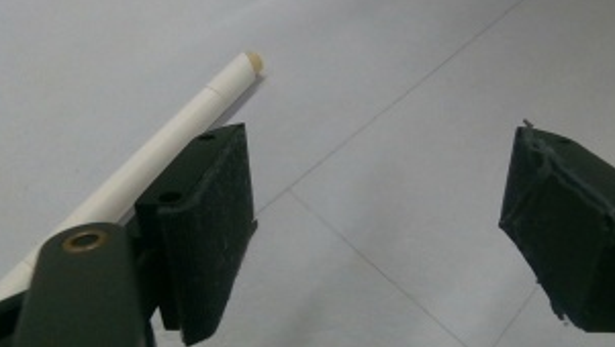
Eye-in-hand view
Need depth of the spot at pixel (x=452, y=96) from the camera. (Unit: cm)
19.9 centimetres

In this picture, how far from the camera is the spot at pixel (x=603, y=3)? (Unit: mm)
236 millimetres

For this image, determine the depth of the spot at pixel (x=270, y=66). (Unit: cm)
21.2 centimetres

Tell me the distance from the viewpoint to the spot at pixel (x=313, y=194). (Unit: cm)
17.2 centimetres

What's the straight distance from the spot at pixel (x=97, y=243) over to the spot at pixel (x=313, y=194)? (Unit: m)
0.100 metres

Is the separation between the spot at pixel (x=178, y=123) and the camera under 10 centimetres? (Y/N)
N

